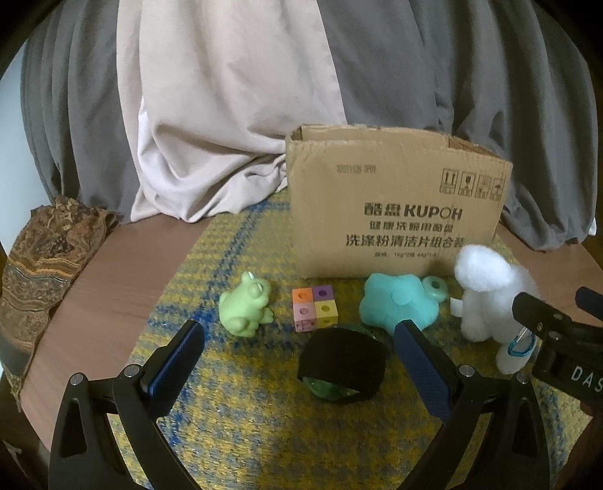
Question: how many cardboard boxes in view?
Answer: There is one cardboard box.

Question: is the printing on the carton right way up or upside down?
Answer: The printing is right way up.

Question: the depth at the mat @ (x=234, y=434), in cm? Format: JSON
Answer: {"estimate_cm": 13.4}

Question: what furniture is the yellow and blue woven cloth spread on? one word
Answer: Table

Question: Seen from the camera, which is farther off, the cube block @ (x=319, y=306) or point (x=226, y=209)? Format: JSON
Answer: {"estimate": "point (x=226, y=209)"}

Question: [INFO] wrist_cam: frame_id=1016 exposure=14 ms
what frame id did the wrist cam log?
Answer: Frame id 1016

